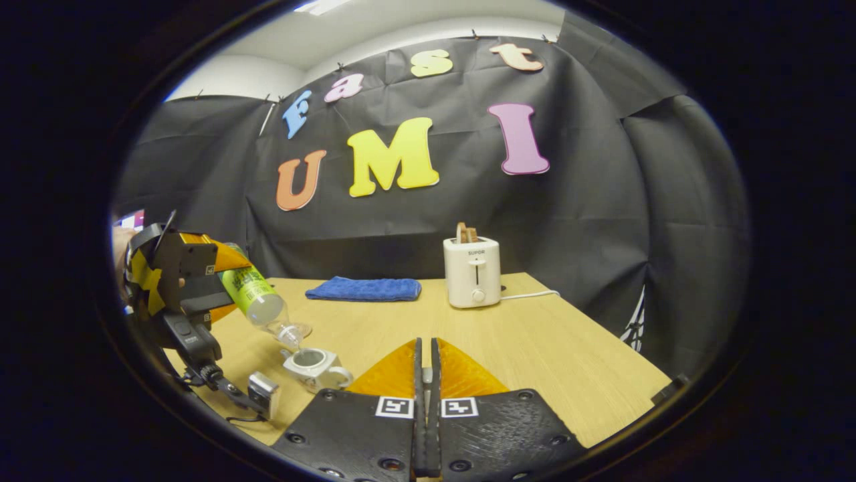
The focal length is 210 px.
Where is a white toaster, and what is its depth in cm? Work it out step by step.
Position in the image: (473, 286)
Edge pixels: (445, 273), (499, 270)
Apparent size = sqrt((499 - 445)^2 + (273 - 270)^2) = 54 px
True size ≈ 12.2 cm
Distance from the camera = focal length * true size / apparent size = 210 * 12.2 / 54 = 47.4 cm
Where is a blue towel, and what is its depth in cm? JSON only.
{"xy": [352, 290], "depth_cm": 59.0}
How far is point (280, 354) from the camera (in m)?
0.255
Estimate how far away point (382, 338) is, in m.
0.353
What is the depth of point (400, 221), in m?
0.721
